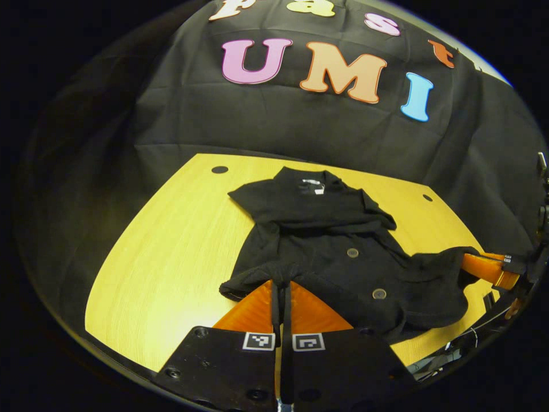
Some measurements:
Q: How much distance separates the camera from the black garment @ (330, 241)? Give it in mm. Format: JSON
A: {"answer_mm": 297}
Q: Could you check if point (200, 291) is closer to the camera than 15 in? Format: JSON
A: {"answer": true}
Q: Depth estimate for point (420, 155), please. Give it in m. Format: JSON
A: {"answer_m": 0.611}
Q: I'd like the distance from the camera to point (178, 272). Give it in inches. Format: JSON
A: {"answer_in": 8.9}
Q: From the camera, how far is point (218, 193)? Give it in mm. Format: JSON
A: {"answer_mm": 406}
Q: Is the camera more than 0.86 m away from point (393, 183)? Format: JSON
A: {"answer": false}
